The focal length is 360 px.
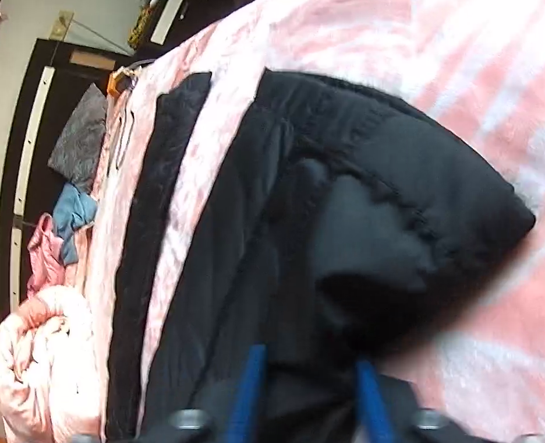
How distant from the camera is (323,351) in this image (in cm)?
11.5

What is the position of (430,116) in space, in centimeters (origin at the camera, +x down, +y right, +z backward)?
(-3.9, 5.5, -11.5)

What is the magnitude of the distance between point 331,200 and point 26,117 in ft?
6.646

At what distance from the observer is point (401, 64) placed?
0.134 meters

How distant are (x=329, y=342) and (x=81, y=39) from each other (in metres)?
2.071

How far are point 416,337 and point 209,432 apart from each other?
0.071 meters

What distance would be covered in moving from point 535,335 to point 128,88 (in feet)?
5.078

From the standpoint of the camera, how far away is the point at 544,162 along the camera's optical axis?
7.6cm

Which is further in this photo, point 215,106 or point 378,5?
point 215,106

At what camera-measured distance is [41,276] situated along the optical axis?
1.590 m

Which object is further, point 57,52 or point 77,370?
point 57,52

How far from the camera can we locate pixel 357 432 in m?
0.114

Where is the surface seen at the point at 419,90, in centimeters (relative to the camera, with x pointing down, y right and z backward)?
(-5.1, 5.4, -12.2)

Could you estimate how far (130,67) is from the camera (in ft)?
4.494

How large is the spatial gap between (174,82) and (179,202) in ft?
1.032

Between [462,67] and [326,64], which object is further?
[326,64]

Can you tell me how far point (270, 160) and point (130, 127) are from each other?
850 mm

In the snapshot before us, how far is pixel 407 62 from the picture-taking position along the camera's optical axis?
132 mm

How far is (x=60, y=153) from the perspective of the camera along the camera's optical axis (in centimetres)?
157.0

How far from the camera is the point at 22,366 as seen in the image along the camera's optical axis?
821 mm

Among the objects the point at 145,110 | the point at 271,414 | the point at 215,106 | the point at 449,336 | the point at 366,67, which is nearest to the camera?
the point at 449,336

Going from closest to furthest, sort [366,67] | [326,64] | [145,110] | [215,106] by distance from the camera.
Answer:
1. [366,67]
2. [326,64]
3. [215,106]
4. [145,110]

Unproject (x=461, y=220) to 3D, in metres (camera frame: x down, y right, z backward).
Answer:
(-0.001, 0.051, -0.087)
